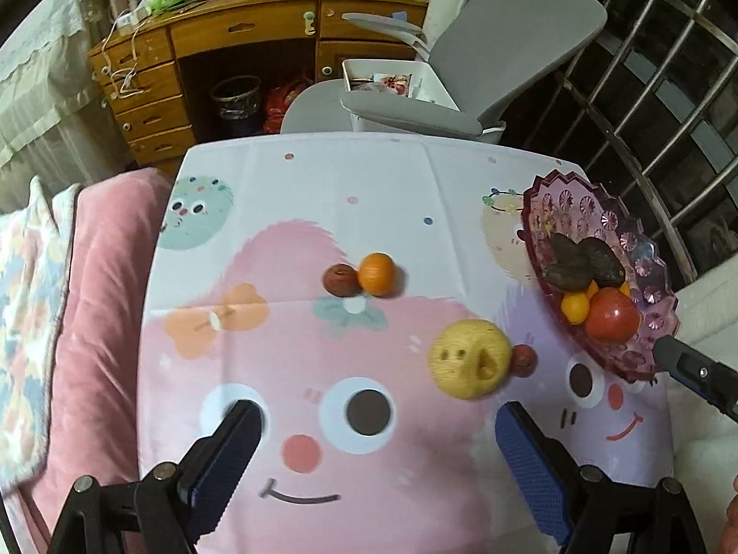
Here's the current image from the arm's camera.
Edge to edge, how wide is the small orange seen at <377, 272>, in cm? 3.4 centimetres
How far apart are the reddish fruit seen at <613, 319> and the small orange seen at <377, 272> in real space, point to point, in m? 0.242 metres
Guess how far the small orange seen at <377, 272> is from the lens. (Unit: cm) 29.0 centimetres
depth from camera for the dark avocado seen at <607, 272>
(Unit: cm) 30.4 centimetres
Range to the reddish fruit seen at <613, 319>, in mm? 258 millimetres
